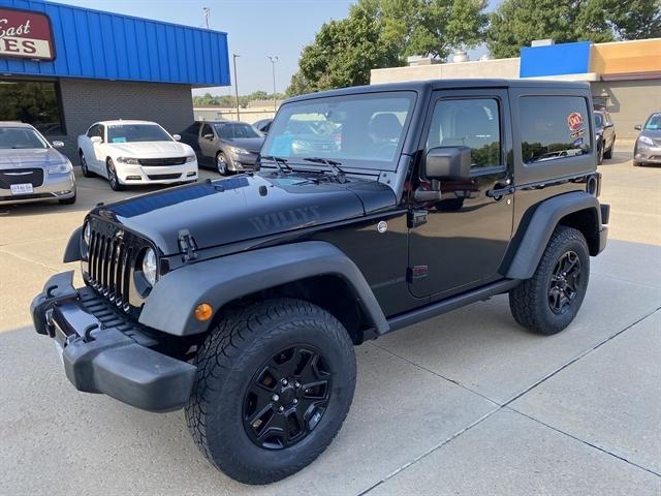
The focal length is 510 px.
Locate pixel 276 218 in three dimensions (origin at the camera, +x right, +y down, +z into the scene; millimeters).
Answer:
(-256, -139, 2418)

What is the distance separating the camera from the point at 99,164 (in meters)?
11.8

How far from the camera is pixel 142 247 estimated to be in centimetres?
235

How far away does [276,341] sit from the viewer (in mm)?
2207

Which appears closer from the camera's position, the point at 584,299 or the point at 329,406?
the point at 329,406

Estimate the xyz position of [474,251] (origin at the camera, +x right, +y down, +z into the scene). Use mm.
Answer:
(911, 23, 3242)

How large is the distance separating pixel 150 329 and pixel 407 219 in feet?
4.72

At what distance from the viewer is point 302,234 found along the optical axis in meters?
2.45

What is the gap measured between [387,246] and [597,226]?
2231 millimetres

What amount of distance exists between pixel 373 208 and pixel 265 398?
3.57ft

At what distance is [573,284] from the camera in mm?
3988

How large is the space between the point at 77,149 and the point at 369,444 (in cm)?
1466

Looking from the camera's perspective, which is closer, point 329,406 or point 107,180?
point 329,406

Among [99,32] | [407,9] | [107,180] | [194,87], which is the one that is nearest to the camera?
[107,180]

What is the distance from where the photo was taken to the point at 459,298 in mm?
3211

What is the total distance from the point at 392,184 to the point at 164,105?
16.7 m

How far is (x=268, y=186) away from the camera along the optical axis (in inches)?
114

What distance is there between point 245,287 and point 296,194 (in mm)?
735

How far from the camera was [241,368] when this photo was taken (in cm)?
212

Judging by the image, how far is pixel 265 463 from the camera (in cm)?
229

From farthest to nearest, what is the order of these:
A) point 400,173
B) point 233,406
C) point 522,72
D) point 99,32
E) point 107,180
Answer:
point 522,72
point 99,32
point 107,180
point 400,173
point 233,406

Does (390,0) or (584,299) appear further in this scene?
(390,0)

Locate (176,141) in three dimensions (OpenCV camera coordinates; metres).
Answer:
(-3.54, -2.45, 11.75)
